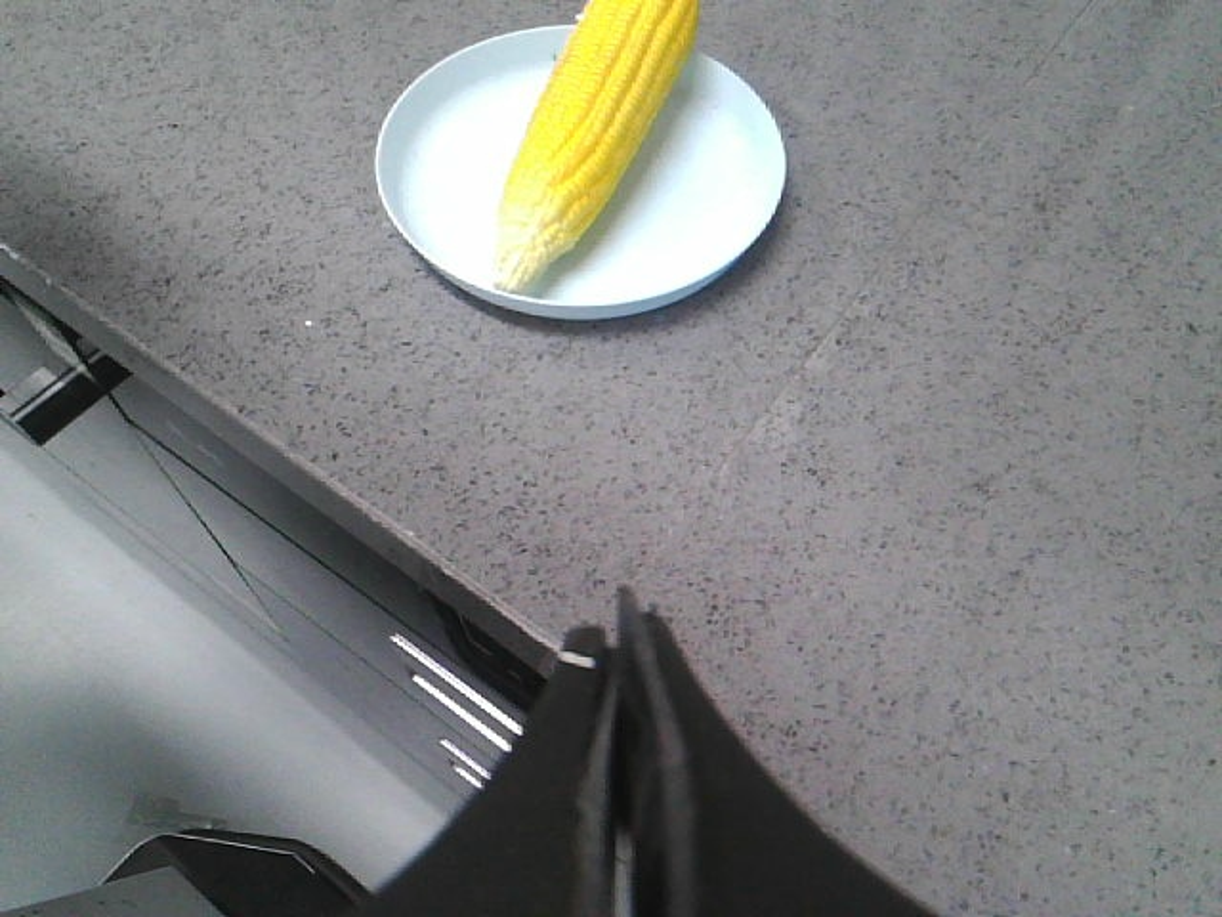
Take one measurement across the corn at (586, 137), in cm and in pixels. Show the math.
Real span ≈ 4.5 cm
Edge pixels: (535, 111), (630, 160)
Span in pixels = √((630 − 535)² + (160 − 111)²) = 107 px
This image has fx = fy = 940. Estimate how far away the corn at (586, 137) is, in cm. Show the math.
Depth = focal length × real span / span in pixels = 940 × 4.5 / 107 = 39.5 cm
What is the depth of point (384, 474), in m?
0.356
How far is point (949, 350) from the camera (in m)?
0.397
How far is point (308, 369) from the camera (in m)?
0.382
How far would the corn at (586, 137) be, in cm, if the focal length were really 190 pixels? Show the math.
Depth = focal length × real span / span in pixels = 190 × 4.5 / 107 = 8.0 cm
